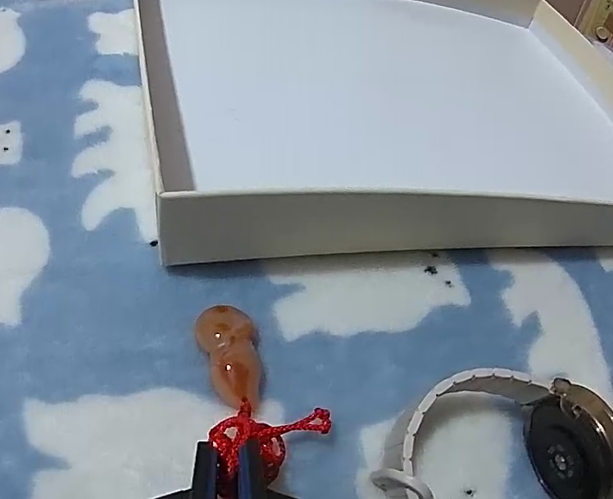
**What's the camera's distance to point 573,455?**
12.9 centimetres.

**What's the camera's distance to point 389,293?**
17.5 centimetres.

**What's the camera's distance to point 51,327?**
13.8 centimetres.

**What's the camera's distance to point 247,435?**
12.6 centimetres.

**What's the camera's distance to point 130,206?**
17.4 centimetres.

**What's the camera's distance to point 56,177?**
17.5 centimetres.

